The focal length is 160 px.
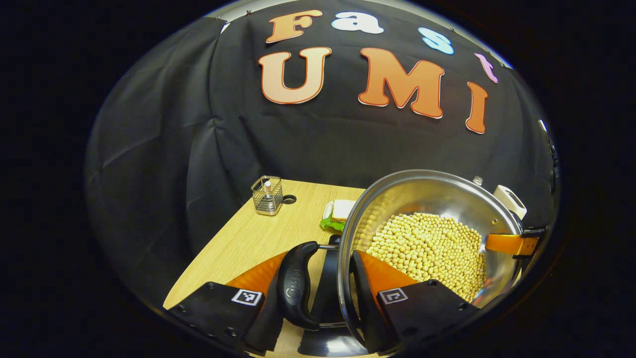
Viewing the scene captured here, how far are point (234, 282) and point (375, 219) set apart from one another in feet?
0.60

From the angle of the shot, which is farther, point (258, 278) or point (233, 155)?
point (233, 155)

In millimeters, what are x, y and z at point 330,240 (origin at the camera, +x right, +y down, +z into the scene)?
(33, 181, 391)

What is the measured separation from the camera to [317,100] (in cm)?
53.5

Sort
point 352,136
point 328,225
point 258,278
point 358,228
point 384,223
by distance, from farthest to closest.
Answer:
1. point 352,136
2. point 328,225
3. point 384,223
4. point 358,228
5. point 258,278

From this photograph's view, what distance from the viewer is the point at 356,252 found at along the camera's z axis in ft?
0.42

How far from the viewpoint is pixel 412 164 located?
58.0cm

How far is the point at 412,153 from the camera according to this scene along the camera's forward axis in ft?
1.81

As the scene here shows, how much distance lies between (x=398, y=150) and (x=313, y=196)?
1.295 ft

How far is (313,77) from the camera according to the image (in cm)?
48.4

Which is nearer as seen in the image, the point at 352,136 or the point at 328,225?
the point at 328,225

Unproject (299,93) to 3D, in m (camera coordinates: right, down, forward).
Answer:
(-0.071, -0.385, 0.534)

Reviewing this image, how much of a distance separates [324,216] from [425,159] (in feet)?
1.61

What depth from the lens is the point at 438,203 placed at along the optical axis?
21.3cm

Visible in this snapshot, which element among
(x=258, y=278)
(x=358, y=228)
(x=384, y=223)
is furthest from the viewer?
(x=384, y=223)

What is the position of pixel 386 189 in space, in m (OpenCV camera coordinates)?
(0.085, 0.014, 0.183)

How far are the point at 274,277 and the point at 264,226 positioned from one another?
0.38 m

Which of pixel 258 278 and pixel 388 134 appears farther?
pixel 388 134

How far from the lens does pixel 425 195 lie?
0.699 ft

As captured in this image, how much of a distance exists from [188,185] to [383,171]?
85.8 cm

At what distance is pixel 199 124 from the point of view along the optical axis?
54.0 centimetres

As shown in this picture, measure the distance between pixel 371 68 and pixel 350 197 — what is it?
0.57m

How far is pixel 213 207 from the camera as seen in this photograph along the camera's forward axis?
67.1 centimetres
